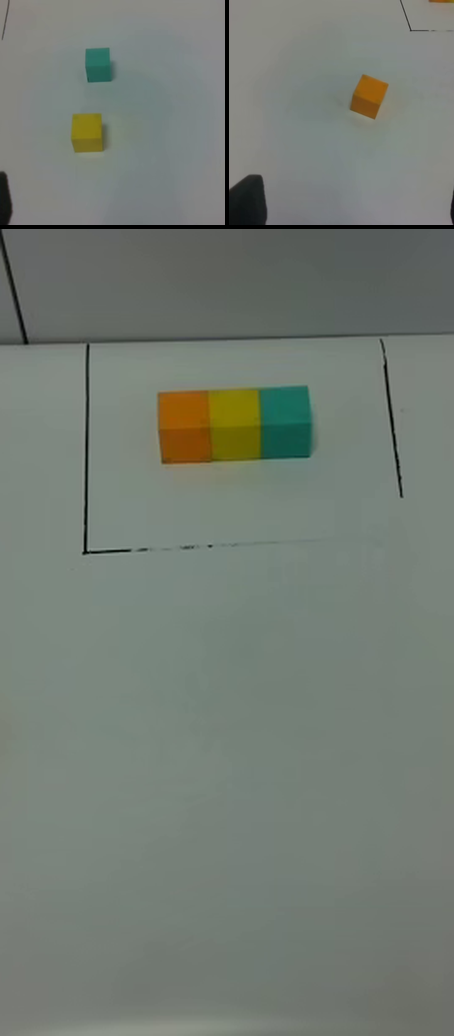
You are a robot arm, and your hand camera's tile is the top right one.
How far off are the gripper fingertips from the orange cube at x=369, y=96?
~217 mm
